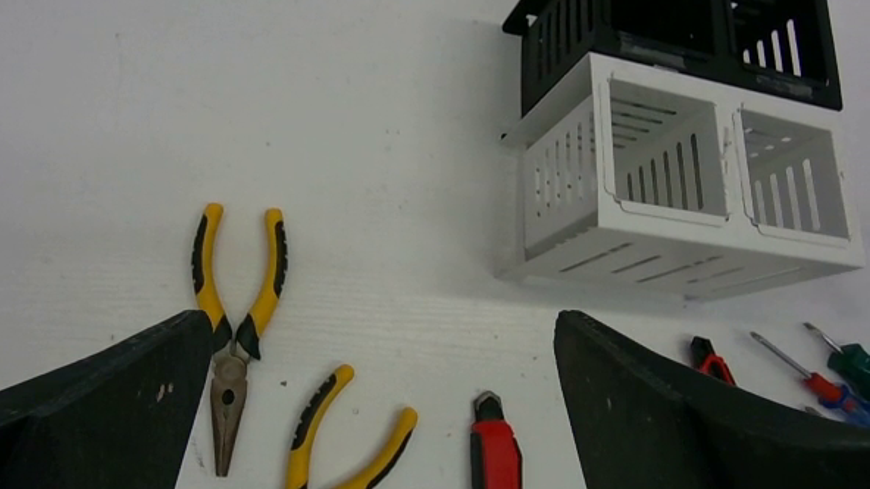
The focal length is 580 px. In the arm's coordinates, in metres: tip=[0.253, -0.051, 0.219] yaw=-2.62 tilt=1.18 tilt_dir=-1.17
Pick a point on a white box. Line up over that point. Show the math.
White box: at (562, 193)
Going straight down, the gripper lands at: (296, 381)
Offset right in the picture: about 0.143 m
Offset up in the picture: about 0.106 m
Picture right, in the arm's axes = (cos(yaw), sin(yaw)) = (cos(-2.62), sin(-2.62)) = (-0.867, -0.498)
Picture up, in the arm's axes = (-sin(yaw), cos(yaw)) = (0.498, -0.867)
Move = offset right * picture right + offset up * picture up = 0.143 * (-0.867, -0.498) + 0.106 * (0.498, -0.867) = (-0.071, -0.163) m
New position = tip + move = (0.253, -0.051) + (-0.071, -0.163) = (0.182, -0.214) m
Length of the move = sqrt((-0.071)^2 + (-0.163)^2) = 0.178 m
Lined up before the move (within 0.02 m)? 0.178 >= 0.02, so no
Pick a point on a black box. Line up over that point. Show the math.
Black box: at (562, 31)
Going straight down, the gripper lands at: (296, 381)
Offset right in the picture: about 0.157 m
Offset up in the picture: about 0.227 m
Picture right, in the arm's axes = (cos(yaw), sin(yaw)) = (cos(-2.62), sin(-2.62)) = (-0.867, -0.498)
Picture up, in the arm's axes = (-sin(yaw), cos(yaw)) = (0.498, -0.867)
Move = offset right * picture right + offset up * picture up = 0.157 * (-0.867, -0.498) + 0.227 * (0.498, -0.867) = (-0.023, -0.275) m
New position = tip + move = (0.253, -0.051) + (-0.023, -0.275) = (0.230, -0.326) m
Length of the move = sqrt((-0.023)^2 + (-0.275)^2) = 0.276 m
Lined up before the move (within 0.02 m)? 0.276 >= 0.02, so no
